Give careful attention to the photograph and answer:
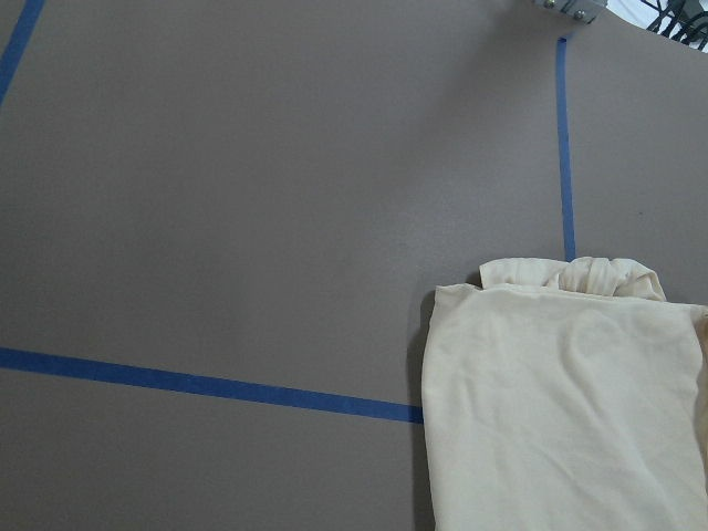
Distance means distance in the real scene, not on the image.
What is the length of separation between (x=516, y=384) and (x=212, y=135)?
0.250m

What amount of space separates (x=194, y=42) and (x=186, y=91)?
40mm

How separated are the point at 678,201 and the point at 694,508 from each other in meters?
0.247

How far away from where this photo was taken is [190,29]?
351 millimetres

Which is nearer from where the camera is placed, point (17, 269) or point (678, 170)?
point (17, 269)

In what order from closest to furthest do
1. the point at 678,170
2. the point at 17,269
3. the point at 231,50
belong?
the point at 17,269 < the point at 231,50 < the point at 678,170

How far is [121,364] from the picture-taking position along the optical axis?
27.3 centimetres

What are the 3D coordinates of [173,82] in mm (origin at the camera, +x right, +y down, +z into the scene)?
(-118, -121, 335)

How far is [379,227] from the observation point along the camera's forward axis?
0.348 m

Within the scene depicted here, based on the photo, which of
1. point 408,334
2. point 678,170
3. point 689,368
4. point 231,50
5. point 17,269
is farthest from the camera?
point 678,170

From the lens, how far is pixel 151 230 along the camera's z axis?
30.0cm

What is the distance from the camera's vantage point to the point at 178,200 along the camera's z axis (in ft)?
1.020

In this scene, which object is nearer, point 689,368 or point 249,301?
point 249,301

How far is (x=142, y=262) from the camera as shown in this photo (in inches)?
11.54

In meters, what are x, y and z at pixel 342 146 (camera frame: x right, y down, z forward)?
(-0.008, -0.085, 0.359)

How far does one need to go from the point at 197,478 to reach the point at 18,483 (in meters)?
0.082

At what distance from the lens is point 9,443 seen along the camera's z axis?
0.247m

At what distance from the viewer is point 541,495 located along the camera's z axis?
310 mm

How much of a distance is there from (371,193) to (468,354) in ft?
0.413

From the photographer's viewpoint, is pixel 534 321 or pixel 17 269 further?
pixel 534 321

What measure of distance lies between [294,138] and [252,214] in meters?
0.064

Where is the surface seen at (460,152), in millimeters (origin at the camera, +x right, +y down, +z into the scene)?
(80, -88, 389)

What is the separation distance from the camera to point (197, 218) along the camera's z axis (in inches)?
12.25
